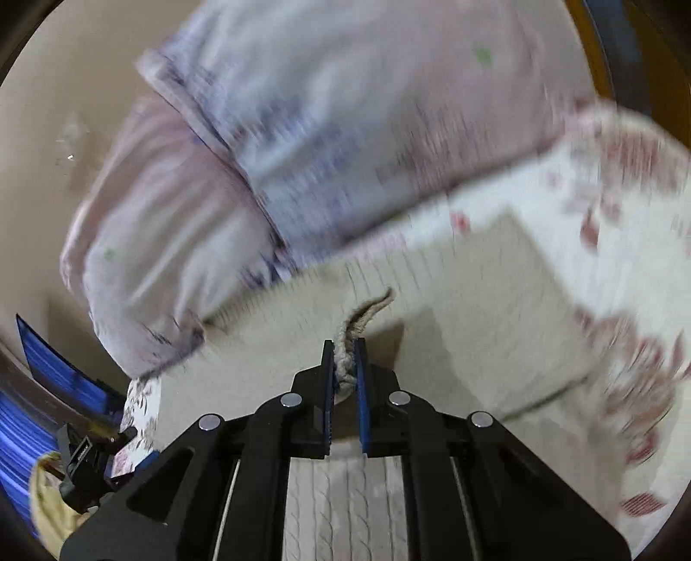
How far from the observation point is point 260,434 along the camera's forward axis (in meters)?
0.062

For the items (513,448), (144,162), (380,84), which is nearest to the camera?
(513,448)

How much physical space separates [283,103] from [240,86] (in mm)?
58

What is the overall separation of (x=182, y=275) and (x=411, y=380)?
12.01 inches

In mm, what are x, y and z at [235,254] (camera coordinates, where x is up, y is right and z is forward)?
(32, -134, 308)

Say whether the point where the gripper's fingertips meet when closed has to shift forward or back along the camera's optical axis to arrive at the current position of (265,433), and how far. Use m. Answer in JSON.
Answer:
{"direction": "back", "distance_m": 0.066}

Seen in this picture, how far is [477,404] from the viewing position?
132 millimetres

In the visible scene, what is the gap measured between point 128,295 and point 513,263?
466 mm

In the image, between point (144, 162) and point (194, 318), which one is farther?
point (194, 318)

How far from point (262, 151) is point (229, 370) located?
0.257 metres

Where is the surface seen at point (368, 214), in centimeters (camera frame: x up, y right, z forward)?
(7.4, 2.6, 29.2)

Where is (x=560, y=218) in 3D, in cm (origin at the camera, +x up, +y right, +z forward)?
(5.5, 19.1, 17.4)

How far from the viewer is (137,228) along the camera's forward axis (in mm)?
268

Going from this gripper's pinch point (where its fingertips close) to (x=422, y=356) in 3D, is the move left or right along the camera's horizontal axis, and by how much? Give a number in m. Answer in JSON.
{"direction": "right", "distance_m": 0.053}

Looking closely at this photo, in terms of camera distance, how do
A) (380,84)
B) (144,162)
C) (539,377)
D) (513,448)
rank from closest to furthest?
1. (513,448)
2. (539,377)
3. (380,84)
4. (144,162)

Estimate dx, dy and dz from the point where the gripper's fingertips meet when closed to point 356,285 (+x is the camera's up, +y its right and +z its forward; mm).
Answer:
(32, 10, 129)

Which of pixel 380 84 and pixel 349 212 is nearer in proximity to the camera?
pixel 380 84

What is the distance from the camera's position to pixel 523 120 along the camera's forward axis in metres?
0.202

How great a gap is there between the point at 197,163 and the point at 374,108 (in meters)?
0.219

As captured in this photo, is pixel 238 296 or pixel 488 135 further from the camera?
pixel 238 296

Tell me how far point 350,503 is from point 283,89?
0.352 meters

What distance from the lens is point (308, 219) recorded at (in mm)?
295

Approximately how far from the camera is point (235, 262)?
309 mm

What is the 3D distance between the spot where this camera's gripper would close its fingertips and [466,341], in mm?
87

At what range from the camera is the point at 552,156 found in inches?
8.53

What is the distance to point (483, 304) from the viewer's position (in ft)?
0.555

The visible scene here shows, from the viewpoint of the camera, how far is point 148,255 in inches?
11.20
